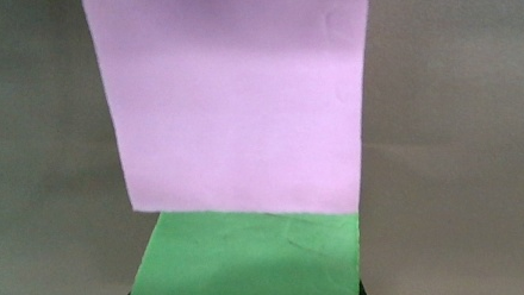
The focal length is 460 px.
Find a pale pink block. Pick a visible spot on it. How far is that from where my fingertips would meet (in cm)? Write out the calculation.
Where the fingertips would meet: at (251, 283), depth ~ 16.4 cm
Pale pink block: at (229, 31), depth ~ 9.5 cm
Forward = object depth - fingertip depth = 9.5 - 16.4 = -6.9 cm
Right of the fingertips ~ 0.0 cm
Down from the fingertips ~ -7.7 cm
Distance = sqrt(forward**2 + right**2 + down**2) = sqrt((-6.9)**2 + 0.0**2 + (-7.7)**2) = 10.3 cm
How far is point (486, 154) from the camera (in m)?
0.181
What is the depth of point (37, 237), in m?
0.217
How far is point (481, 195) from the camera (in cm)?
19.0
